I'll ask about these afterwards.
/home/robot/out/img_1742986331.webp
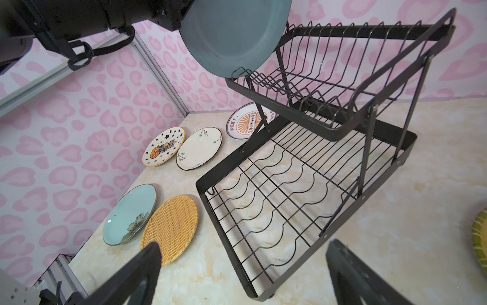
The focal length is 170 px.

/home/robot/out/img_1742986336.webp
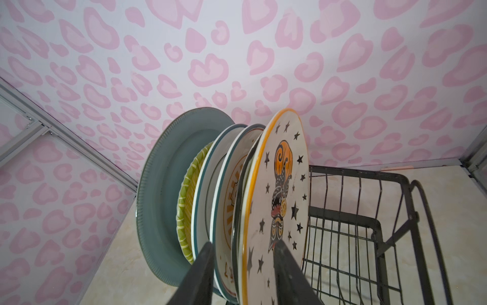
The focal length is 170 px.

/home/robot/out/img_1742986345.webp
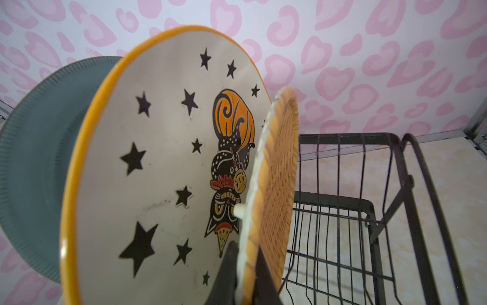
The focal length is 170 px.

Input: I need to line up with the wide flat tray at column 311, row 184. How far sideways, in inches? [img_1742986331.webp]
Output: 6.3 inches to the right, roughly.
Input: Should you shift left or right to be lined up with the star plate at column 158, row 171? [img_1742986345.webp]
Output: That's left.
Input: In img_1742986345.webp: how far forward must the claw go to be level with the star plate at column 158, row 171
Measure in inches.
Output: The star plate at column 158, row 171: 0.8 inches.
